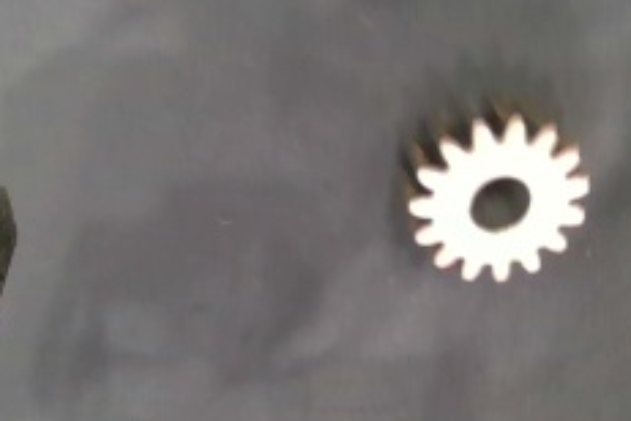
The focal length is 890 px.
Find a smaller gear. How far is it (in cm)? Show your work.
Position in the image: (503, 187)
Opposite edges: (434, 244), (568, 146)
Size in the image = sqrt((568 - 434)^2 + (244 - 146)^2) = 166 px
True size ≈ 3.9 cm
Depth = focal length * true size / size in the image = 890 * 3.9 / 166 = 20.9 cm
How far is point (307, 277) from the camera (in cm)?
24.6
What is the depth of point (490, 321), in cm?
25.5
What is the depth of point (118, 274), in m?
0.24
